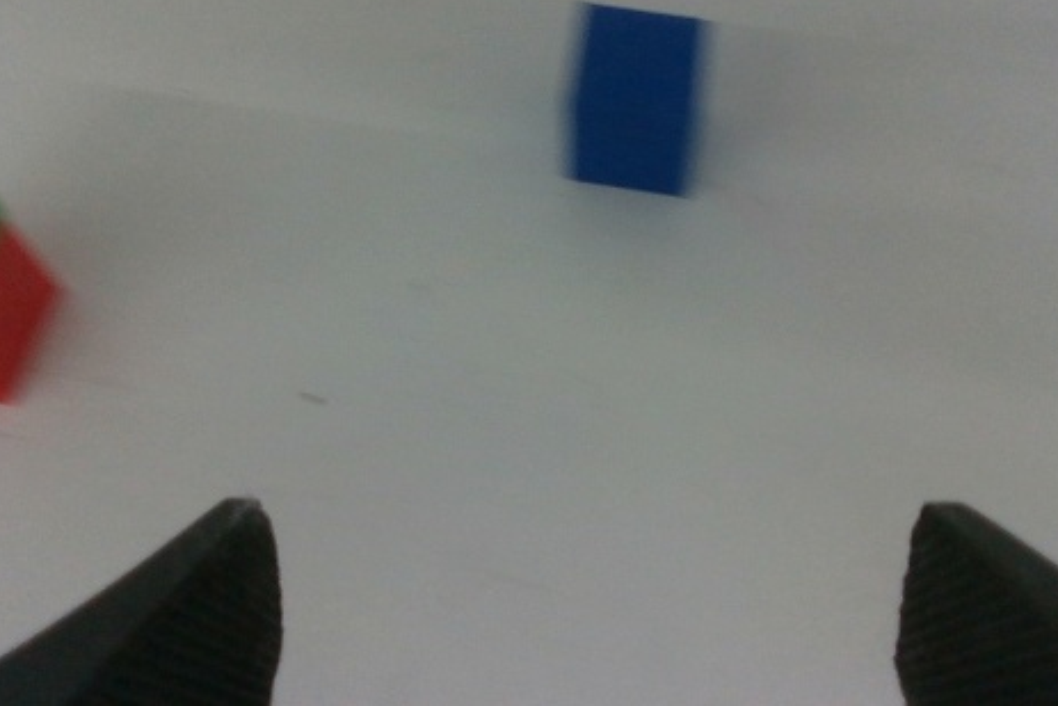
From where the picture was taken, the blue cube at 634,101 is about 39 centimeters away.
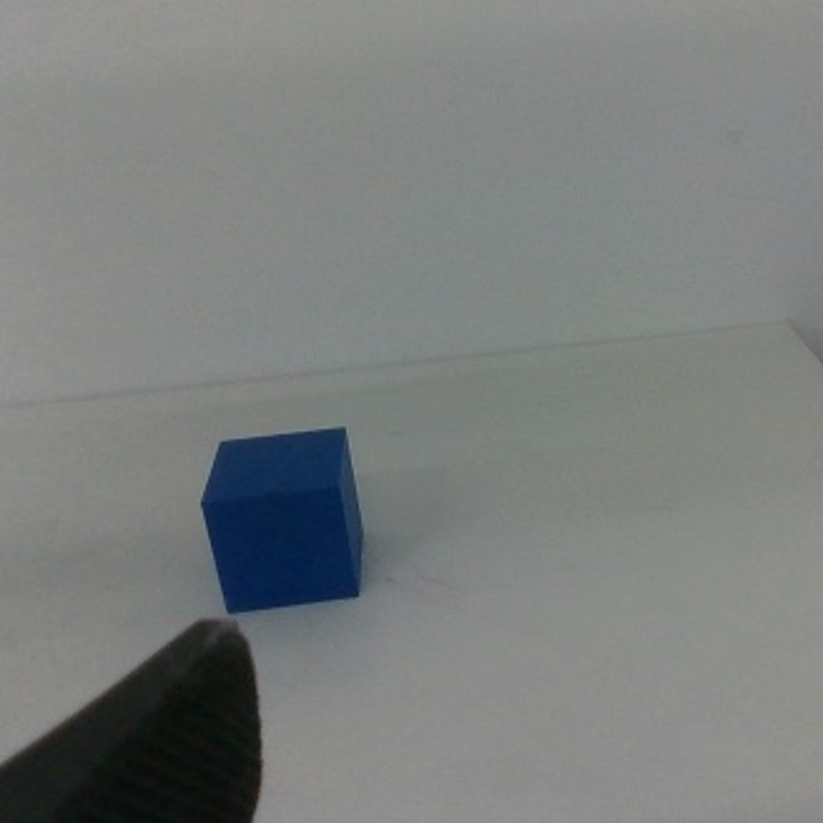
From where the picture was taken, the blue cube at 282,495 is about 43 centimeters away.
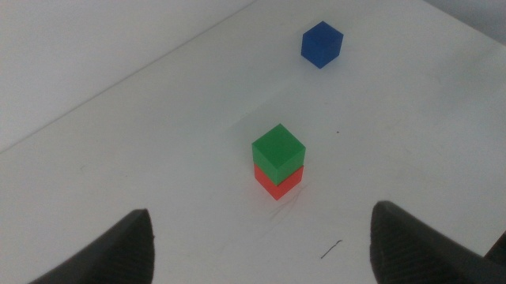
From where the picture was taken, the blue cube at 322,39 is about 63 centimeters away.
